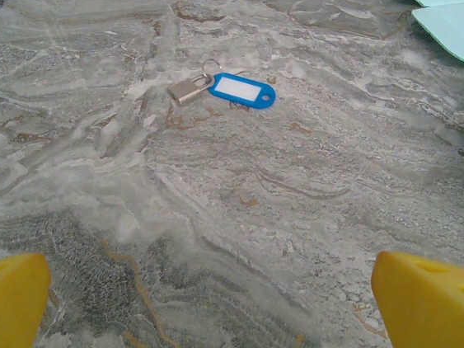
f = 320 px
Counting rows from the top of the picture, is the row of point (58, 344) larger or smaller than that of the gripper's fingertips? larger
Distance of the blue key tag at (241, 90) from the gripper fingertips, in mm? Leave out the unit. 153
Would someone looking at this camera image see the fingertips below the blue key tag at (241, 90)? yes
